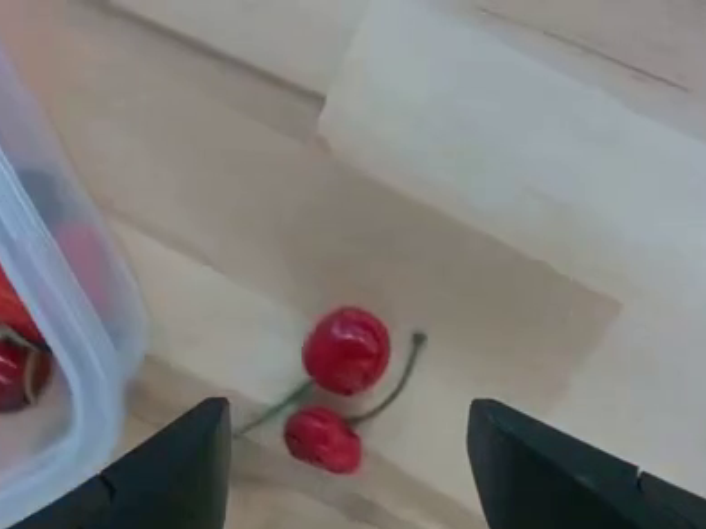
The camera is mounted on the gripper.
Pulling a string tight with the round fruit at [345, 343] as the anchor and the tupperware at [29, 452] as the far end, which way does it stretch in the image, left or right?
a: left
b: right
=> a: left
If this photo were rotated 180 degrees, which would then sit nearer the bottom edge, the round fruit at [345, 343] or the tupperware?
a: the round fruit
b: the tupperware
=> a: the round fruit
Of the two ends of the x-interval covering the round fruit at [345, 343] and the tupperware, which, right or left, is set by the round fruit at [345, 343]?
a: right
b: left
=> a: right
